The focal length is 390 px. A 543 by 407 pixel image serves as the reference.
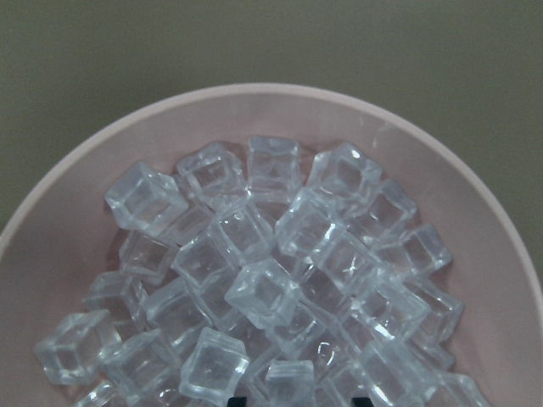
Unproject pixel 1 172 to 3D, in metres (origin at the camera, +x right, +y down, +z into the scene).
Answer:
(-0.156, -0.019, 0.226)

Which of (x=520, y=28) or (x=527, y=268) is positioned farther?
(x=520, y=28)

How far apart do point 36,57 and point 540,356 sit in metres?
0.285

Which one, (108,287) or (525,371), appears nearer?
(525,371)

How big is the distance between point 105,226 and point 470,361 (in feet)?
0.560

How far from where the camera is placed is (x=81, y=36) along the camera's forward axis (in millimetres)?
231

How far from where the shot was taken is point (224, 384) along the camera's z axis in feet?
0.563

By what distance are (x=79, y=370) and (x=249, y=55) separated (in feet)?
0.612

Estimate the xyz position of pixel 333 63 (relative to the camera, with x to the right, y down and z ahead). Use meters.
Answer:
(0.037, -0.087, 0.240)

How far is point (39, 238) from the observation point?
13.9cm

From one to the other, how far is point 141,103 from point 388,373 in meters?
0.194

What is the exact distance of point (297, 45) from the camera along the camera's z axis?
0.239m

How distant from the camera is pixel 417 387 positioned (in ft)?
0.541

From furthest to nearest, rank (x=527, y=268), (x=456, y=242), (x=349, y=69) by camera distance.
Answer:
(x=349, y=69)
(x=456, y=242)
(x=527, y=268)

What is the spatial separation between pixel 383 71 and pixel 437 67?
0.035 metres

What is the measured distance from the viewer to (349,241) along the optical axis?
174mm

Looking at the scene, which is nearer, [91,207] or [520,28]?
[91,207]

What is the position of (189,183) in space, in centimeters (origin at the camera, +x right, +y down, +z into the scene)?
(-3.7, -1.0, 17.6)

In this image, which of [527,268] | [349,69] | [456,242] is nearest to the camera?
[527,268]

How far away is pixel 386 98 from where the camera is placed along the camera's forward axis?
242 mm

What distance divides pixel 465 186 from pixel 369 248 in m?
0.050

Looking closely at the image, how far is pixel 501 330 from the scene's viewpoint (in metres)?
0.155

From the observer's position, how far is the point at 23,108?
22.8 cm
